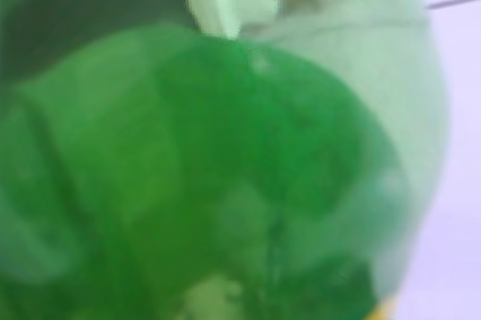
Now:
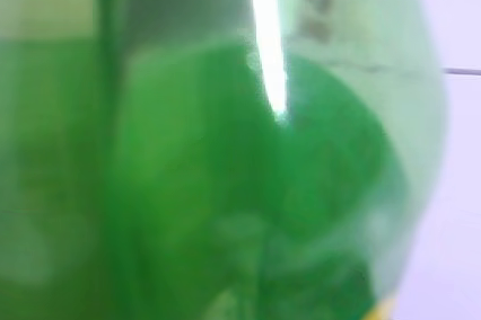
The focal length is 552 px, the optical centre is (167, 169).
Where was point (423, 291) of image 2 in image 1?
out of view
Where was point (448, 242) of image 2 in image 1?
out of view
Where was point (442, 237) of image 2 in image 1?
out of view
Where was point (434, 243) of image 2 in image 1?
out of view
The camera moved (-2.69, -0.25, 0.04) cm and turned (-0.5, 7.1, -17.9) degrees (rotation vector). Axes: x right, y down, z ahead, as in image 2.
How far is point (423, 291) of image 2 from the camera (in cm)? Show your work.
In image 1: out of view, so can't triangulate
Depth: about 33.5 cm
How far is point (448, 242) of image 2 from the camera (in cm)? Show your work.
In image 1: out of view, so can't triangulate
Depth: about 33.2 cm
